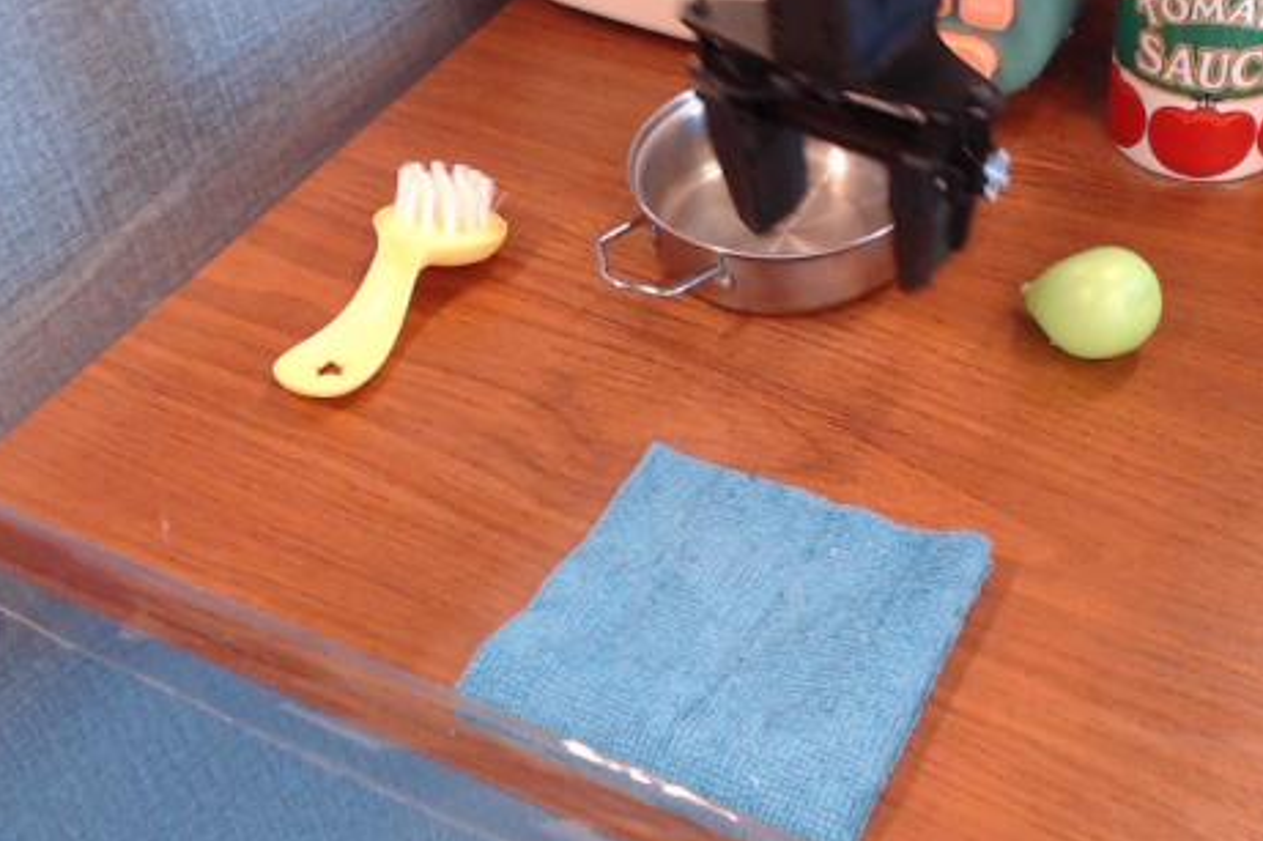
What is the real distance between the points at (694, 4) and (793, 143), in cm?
5.3
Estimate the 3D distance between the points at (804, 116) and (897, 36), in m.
0.036
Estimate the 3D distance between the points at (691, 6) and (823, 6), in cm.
5.7
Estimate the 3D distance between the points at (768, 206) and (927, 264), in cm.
6.3
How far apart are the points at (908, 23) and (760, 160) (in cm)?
6.5
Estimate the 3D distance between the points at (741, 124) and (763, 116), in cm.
1.0
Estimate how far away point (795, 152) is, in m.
0.497
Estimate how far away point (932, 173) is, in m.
0.432
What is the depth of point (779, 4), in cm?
42.8
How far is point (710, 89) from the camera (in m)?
0.463
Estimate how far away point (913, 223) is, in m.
0.448
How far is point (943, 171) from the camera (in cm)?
43.5
